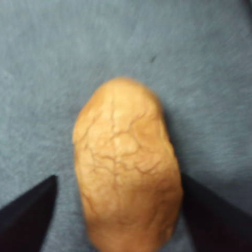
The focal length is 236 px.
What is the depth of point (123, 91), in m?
0.117
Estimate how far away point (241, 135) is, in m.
0.155
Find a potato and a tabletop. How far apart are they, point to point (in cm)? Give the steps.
Potato: pixel (126, 168), depth ≈ 10.6 cm
Tabletop: pixel (8, 94), depth ≈ 15.9 cm
Difference in the image plane ≈ 8.6 cm
Depth difference = 15.9 - 10.6 = 5.3 cm
Straight-line distance = sqrt(difference in the image plane^2 + depth difference^2) = sqrt(8.6^2 + 5.3^2) = 10.1 cm
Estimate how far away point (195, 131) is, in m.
0.155
